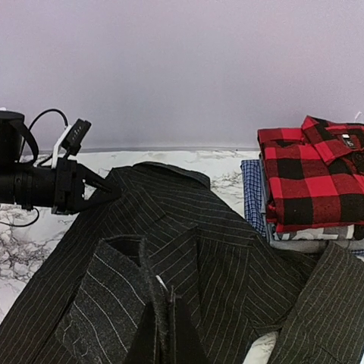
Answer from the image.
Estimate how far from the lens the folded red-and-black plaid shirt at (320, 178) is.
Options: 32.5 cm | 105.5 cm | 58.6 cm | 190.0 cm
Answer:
32.5 cm
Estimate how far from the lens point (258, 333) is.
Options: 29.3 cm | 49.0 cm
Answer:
29.3 cm
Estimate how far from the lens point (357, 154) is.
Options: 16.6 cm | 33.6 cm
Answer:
33.6 cm
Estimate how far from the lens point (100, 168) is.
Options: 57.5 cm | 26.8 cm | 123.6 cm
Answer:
57.5 cm
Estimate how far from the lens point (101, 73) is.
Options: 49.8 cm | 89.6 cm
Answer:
49.8 cm
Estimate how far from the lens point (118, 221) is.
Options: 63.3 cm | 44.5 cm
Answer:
44.5 cm
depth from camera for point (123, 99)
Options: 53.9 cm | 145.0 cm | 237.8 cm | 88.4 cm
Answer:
53.9 cm
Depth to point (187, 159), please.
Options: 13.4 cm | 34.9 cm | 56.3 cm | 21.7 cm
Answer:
56.3 cm
